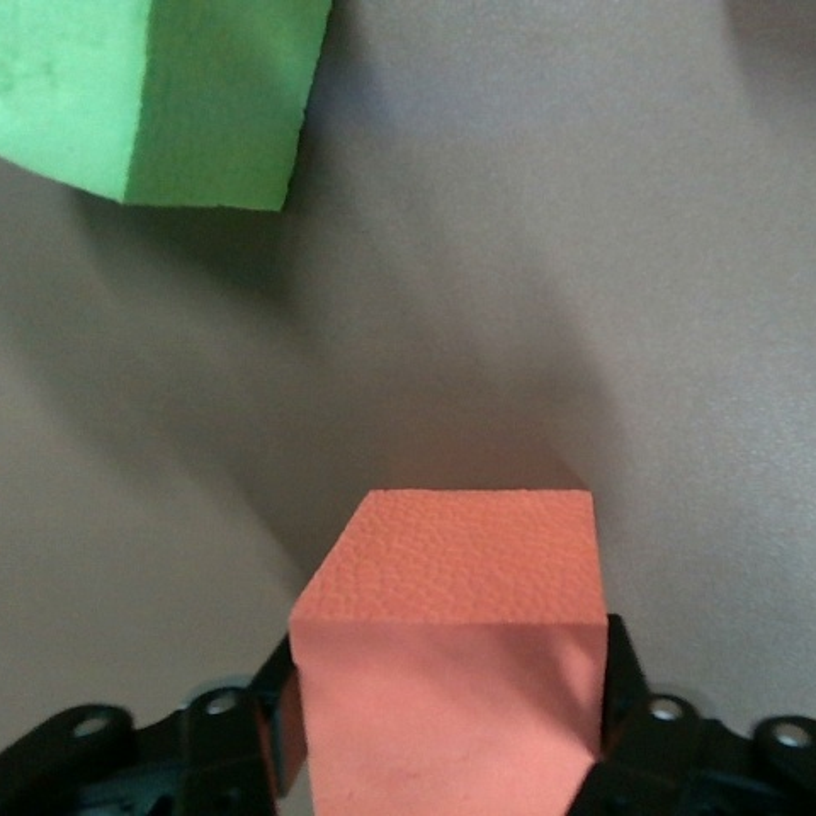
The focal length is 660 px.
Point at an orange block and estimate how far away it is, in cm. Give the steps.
Location: (451, 621)
Edges: (293, 652), (606, 652)
Span in the image = 606 - 293 = 313 px
Actual span: about 5.9 cm
Distance from the camera = focal length * actual span / span in the image = 660 * 5.9 / 313 = 12.4 cm
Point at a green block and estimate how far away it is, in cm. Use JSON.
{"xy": [130, 101], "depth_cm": 9.8}
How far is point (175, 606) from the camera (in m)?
0.20
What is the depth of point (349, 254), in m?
0.16
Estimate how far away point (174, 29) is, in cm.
10.0
